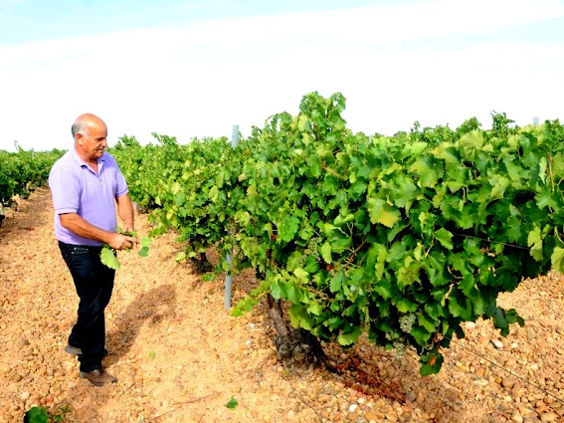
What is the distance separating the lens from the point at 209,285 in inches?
288

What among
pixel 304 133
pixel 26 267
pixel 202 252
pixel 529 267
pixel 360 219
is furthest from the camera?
pixel 26 267

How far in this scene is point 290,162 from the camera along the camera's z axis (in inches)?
156

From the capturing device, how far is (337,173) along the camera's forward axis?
3.41m

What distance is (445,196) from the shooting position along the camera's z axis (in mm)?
2526

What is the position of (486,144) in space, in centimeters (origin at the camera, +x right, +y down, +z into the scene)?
(122, -40, 282)

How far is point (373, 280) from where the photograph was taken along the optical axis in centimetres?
292

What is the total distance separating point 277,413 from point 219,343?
1495mm

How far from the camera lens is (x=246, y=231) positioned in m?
4.61

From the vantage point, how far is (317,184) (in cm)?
358

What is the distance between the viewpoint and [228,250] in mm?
5751

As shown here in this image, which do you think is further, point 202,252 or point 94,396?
point 202,252

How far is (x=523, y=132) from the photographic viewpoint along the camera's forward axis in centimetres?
257

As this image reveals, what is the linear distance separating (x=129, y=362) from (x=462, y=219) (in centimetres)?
400

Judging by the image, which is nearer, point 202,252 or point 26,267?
point 202,252

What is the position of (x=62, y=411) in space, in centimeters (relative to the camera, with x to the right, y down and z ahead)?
(-195, 178, 421)

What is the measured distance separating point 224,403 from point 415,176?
9.18ft

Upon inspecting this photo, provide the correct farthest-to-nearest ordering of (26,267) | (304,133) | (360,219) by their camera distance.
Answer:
1. (26,267)
2. (304,133)
3. (360,219)

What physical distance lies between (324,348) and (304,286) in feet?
6.85

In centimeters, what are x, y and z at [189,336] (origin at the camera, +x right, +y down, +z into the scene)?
(-110, 150, 566)

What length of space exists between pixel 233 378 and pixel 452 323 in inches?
99.4

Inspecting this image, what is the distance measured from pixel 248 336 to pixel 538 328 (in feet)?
12.0
